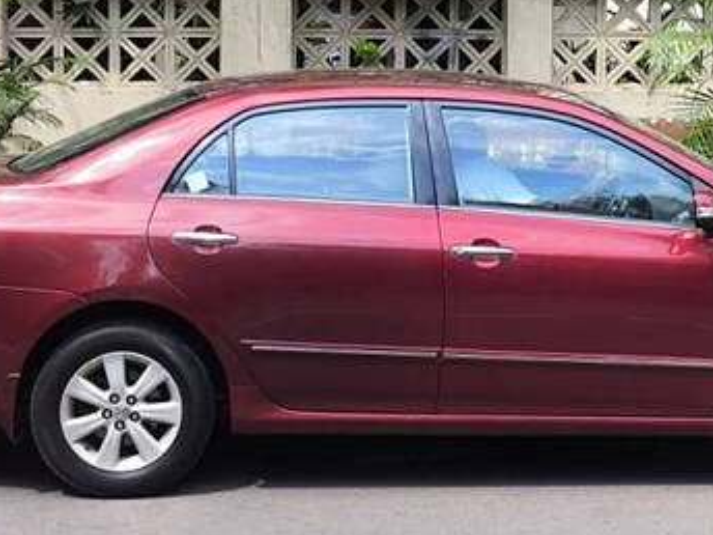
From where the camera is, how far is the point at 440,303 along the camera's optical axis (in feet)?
21.6

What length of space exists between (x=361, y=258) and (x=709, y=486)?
5.32ft

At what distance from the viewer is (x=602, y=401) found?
21.9 ft

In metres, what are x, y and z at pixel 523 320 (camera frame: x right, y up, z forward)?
(0.60, -0.19, 6.59)

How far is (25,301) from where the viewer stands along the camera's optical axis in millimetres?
6577

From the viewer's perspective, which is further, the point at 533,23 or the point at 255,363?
the point at 533,23

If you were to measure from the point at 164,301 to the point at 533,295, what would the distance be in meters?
1.31

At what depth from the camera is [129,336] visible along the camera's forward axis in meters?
6.58

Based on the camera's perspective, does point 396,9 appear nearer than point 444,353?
No

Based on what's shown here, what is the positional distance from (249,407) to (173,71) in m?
4.53

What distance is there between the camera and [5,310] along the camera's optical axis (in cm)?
660

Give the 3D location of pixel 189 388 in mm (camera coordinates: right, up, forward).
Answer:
(-593, -431, 6602)

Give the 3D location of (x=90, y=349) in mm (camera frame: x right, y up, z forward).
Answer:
(-943, -289, 6590)

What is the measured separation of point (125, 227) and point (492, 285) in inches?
52.2

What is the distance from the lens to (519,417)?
6.68 meters

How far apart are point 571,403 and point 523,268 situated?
54 centimetres

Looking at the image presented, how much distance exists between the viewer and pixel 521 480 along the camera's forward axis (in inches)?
277

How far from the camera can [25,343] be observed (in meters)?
6.60

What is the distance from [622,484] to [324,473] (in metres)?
1.15

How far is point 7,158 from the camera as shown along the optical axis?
7.66 m

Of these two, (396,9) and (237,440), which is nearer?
(237,440)
